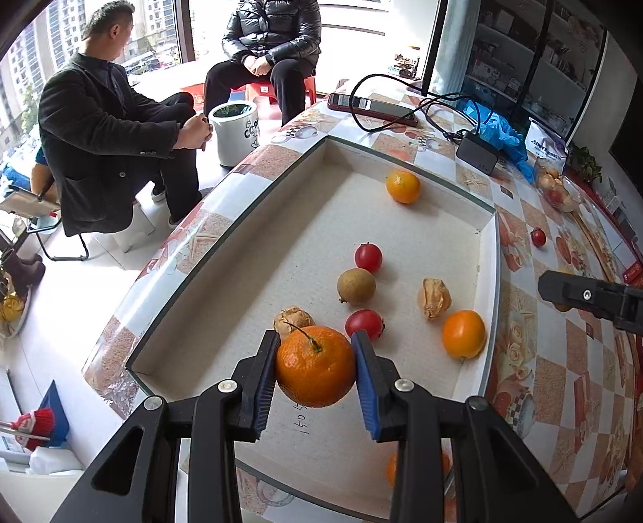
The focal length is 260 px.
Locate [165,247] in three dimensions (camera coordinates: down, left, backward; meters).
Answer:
(-0.014, 0.141, -0.199)

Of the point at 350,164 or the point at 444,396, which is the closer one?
the point at 444,396

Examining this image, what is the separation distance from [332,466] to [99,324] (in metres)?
0.99

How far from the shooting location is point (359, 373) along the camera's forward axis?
0.09 m

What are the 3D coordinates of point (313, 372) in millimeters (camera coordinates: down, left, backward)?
(41, 3, -88)

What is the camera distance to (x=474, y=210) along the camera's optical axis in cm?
23.5

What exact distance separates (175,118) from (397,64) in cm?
101.6

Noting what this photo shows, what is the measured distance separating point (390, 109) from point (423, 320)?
386 millimetres

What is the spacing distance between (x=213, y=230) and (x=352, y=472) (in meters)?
0.22

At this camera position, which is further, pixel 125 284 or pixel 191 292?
pixel 125 284

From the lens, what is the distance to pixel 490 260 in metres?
0.20

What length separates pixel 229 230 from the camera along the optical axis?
17.5 cm

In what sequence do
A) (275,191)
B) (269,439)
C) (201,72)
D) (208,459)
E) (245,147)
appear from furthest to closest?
(201,72)
(245,147)
(275,191)
(269,439)
(208,459)

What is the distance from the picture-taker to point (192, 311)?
0.535 feet

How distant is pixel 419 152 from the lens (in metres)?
0.33

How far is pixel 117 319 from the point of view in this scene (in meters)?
0.16

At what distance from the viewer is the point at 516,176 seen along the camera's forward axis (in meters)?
0.35

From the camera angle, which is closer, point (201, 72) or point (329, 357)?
point (329, 357)

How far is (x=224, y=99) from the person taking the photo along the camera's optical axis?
1.08 metres

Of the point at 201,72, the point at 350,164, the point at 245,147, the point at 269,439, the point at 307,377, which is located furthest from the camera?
the point at 201,72

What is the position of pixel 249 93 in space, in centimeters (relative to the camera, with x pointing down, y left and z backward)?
(-101.8, 42.2, -124.5)

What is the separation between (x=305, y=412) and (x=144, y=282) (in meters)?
0.17

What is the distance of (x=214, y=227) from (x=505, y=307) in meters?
0.29
